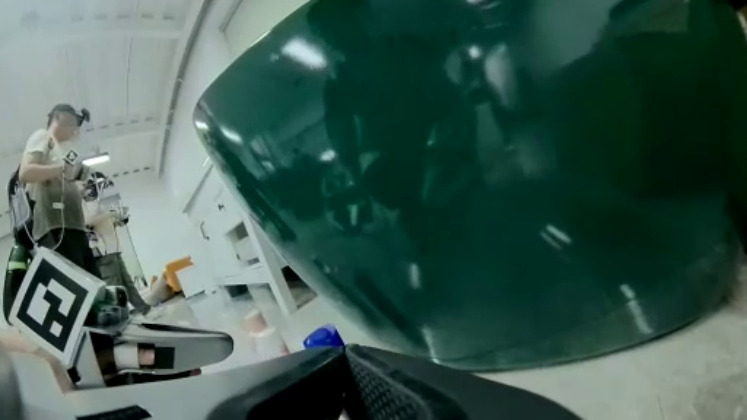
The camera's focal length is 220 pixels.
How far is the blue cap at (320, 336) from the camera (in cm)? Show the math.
True size ≈ 4.5 cm
Endpoints: (305, 337), (340, 335)
Size in pixels = √((340 - 305)² + (337 - 335)²) = 35 px
Depth = focal length × true size / size in pixels = 220 × 4.5 / 35 = 28.3 cm
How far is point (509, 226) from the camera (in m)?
0.19
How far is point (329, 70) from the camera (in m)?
0.20
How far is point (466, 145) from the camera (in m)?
0.18
